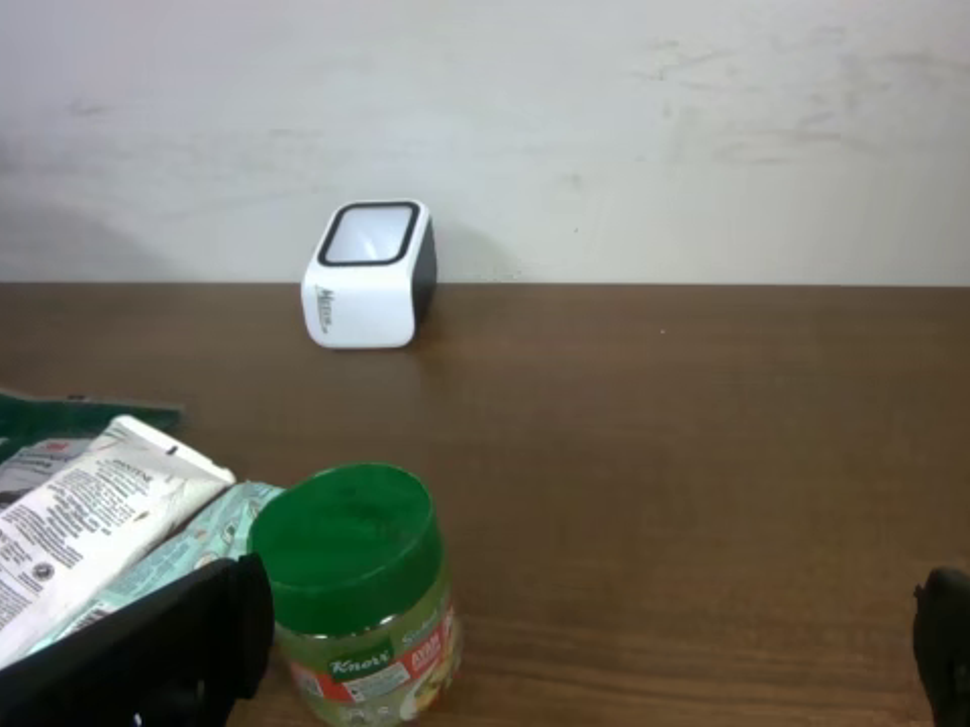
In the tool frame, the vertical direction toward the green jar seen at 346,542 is down.
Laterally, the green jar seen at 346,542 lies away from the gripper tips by 8.1 centimetres to the left.
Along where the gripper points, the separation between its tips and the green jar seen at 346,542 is 10.9 centimetres.
